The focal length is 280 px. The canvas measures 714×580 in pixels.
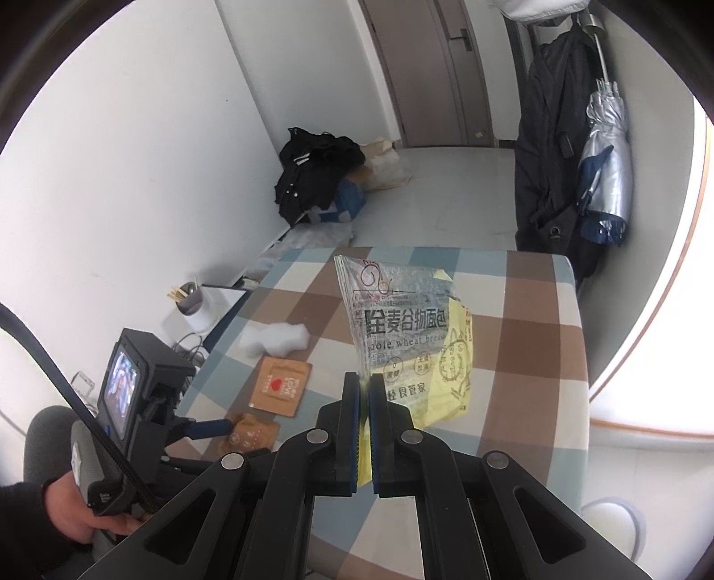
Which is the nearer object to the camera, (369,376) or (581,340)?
(369,376)

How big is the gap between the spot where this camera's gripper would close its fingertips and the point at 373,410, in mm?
36

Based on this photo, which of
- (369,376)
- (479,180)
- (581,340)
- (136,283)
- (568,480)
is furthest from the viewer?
(479,180)

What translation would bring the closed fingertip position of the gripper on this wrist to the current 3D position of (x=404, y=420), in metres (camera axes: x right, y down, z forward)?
(0.013, 0.002, -0.039)

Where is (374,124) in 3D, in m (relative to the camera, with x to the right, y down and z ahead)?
(0.084, -1.528, 1.899)

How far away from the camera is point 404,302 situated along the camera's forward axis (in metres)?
0.129

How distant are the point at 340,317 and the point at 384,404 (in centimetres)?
23.2

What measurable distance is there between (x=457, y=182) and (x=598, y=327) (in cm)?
139.8

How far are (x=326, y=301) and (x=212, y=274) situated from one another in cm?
93.8

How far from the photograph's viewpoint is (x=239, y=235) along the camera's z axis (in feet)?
3.709

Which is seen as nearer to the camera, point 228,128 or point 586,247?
point 586,247

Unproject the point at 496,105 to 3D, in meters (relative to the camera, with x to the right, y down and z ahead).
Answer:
(1.049, -1.622, 1.549)

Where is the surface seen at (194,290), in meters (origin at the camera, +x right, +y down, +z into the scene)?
(-0.611, -0.069, 0.856)

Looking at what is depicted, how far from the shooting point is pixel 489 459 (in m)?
0.065

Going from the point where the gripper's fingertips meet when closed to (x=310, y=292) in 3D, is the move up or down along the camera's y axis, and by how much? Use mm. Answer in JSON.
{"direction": "up", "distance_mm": 60}

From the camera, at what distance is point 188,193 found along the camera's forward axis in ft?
2.825

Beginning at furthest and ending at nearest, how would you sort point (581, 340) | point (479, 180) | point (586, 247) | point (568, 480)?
point (479, 180) → point (586, 247) → point (581, 340) → point (568, 480)

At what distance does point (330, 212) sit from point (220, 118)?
0.762m

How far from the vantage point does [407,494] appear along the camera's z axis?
0.218 ft

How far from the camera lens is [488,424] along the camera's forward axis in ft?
0.637

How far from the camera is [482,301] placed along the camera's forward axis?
28.0 centimetres

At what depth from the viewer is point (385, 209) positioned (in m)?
1.396

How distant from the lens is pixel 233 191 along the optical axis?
1041 millimetres

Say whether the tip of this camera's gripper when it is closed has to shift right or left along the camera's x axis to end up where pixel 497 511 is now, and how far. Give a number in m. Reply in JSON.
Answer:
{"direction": "right", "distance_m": 0.031}

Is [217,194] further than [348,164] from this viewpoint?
No

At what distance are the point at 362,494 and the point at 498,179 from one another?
1720mm

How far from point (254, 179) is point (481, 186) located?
3.965ft
